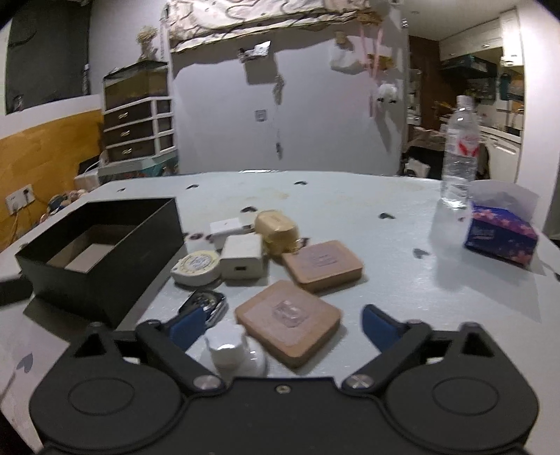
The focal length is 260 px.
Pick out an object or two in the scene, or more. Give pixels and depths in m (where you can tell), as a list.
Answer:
- gold case (277, 230): 0.295 m
- table (349, 199): 0.479 m
- purple tissue box (501, 235): 0.267 m
- water bottle (457, 146)
- round tape measure (195, 267): 0.272 m
- small white cap (231, 353): 0.159 m

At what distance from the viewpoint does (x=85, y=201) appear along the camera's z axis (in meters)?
0.582

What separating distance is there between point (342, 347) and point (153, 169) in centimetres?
116.9

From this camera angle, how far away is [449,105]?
2435mm

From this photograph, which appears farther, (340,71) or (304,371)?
(340,71)

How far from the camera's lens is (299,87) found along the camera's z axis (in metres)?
1.026

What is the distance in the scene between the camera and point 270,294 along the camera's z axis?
0.768 ft

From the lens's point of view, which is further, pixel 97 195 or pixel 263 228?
pixel 97 195

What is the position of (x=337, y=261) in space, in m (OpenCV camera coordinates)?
(0.055, 0.020, 0.275)

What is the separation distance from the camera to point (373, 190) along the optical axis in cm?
51.9

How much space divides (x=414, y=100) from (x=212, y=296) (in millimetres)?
3451

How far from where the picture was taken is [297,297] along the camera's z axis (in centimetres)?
22.7

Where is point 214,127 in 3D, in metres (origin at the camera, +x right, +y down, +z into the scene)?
(-0.358, -0.572, 1.173)

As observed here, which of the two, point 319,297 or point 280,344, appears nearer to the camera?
point 280,344

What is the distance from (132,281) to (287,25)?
117.0 cm

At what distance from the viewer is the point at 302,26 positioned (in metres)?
0.842

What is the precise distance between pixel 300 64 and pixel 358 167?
555 millimetres

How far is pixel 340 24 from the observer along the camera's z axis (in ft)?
2.707
